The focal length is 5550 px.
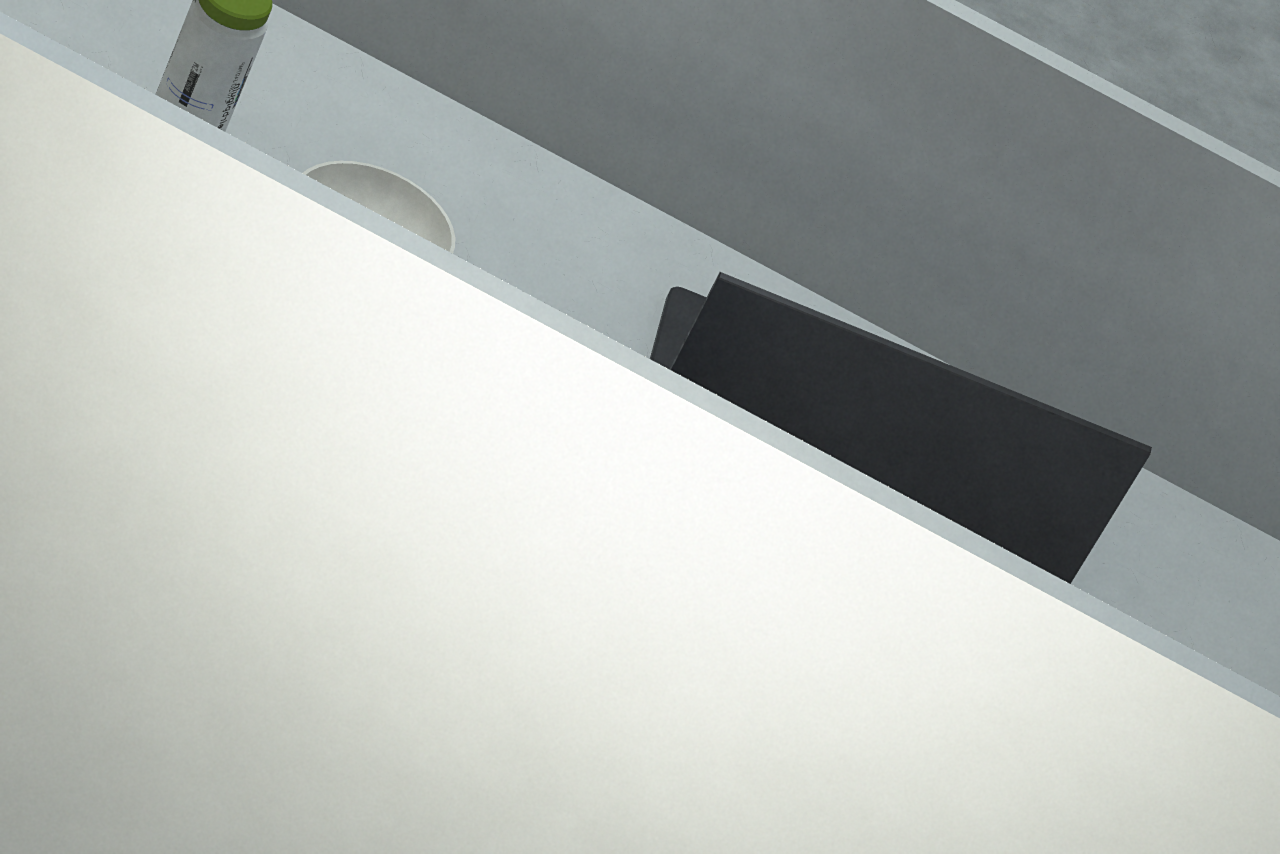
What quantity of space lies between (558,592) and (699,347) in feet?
2.048

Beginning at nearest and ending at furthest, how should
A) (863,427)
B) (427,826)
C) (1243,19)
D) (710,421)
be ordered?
(710,421) → (427,826) → (863,427) → (1243,19)

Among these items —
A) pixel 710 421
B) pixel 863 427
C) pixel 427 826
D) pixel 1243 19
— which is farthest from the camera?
pixel 1243 19

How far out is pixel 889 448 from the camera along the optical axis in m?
4.148

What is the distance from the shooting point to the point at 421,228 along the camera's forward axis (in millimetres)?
4317

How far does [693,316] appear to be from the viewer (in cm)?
437.5

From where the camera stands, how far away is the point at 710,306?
4086 mm

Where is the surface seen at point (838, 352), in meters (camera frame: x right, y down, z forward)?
(0.146, -0.055, 4.092)

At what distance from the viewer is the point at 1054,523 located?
4.166 m

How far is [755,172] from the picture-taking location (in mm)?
4568

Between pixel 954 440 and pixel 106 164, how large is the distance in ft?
2.931

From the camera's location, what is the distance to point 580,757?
3.587 metres

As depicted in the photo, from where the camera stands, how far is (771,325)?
4087 millimetres

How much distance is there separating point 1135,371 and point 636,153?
0.450m

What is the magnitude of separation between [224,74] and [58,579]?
719mm

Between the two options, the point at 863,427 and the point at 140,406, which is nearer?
the point at 140,406

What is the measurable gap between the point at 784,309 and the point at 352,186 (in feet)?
1.391

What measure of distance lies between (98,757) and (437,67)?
3.450ft

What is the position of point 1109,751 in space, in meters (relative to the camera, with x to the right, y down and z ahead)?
(0.291, 0.201, 3.446)

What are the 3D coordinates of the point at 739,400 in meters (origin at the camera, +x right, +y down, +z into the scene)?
(0.074, -0.020, 4.145)

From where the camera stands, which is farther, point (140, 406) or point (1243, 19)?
point (1243, 19)

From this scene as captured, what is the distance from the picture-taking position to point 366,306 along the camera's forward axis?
3452 millimetres
